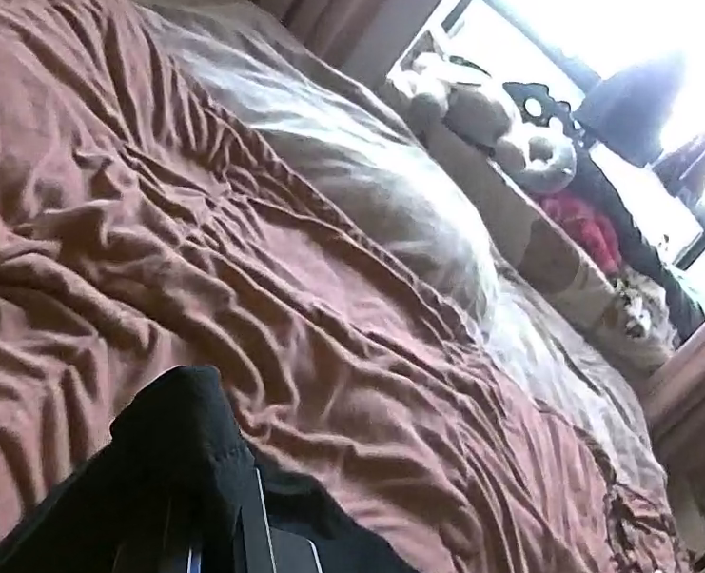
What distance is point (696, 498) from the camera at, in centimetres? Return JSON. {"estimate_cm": 152.3}
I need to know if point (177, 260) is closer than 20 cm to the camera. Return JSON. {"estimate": false}
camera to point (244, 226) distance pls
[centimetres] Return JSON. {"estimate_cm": 69.2}
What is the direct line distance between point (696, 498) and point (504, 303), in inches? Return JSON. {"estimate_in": 40.6}
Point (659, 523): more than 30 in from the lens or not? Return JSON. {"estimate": true}
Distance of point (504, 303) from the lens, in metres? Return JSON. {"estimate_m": 1.222}
